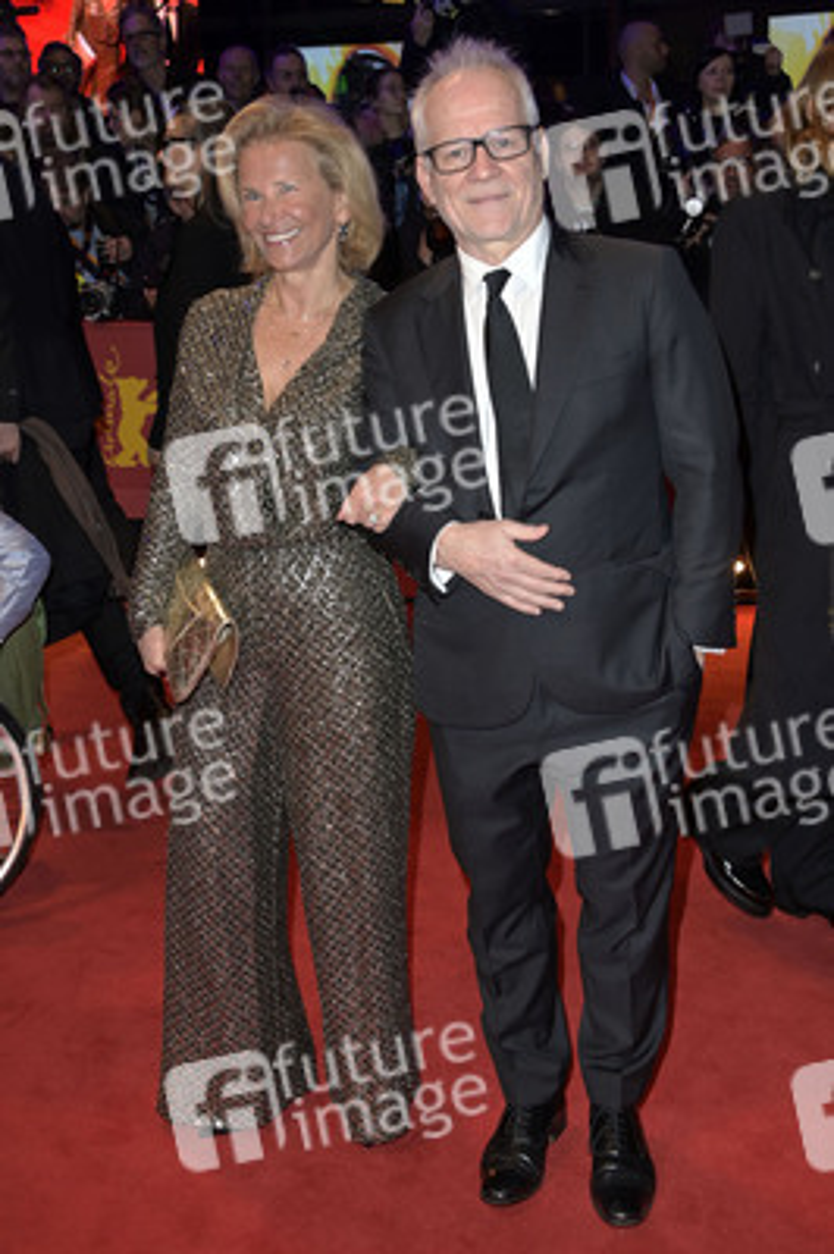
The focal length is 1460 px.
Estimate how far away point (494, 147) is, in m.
1.917
